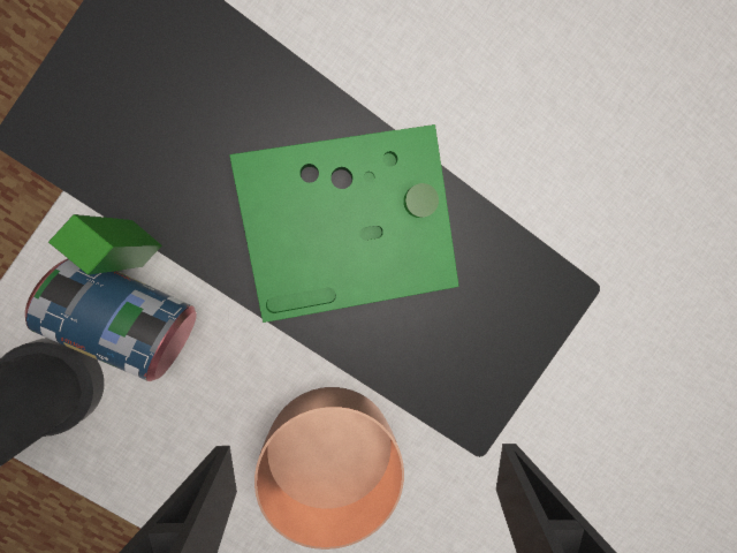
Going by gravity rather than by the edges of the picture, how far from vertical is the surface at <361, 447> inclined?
90°
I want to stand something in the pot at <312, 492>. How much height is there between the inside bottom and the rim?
5.1 centimetres
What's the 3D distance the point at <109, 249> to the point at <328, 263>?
17.9 centimetres
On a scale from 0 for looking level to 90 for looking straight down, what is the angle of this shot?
82°
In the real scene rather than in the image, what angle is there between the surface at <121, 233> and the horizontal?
90°
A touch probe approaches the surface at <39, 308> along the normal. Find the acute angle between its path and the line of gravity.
6°
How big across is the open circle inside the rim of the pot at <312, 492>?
13.2 centimetres
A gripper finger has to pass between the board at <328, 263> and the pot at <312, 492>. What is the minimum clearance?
8.0 centimetres
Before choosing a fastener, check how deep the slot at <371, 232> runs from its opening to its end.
1.2 centimetres
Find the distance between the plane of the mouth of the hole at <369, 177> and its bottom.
0.5 centimetres
